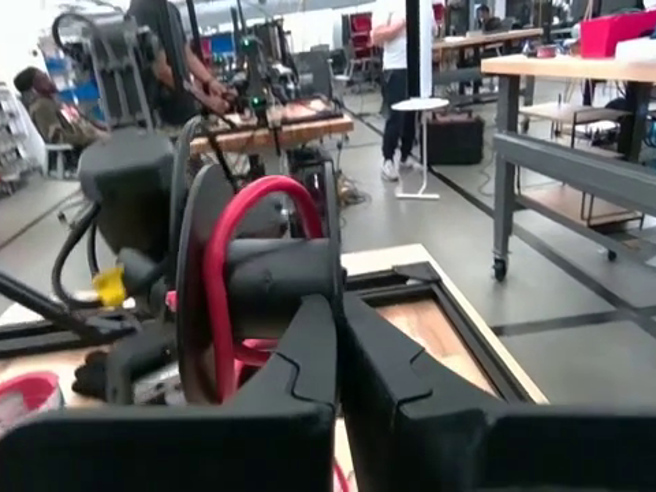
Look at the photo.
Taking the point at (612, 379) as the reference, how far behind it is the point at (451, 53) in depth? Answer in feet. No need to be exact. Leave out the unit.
11
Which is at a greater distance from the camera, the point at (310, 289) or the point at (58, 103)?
point at (58, 103)
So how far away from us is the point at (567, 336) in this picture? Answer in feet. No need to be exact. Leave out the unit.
6
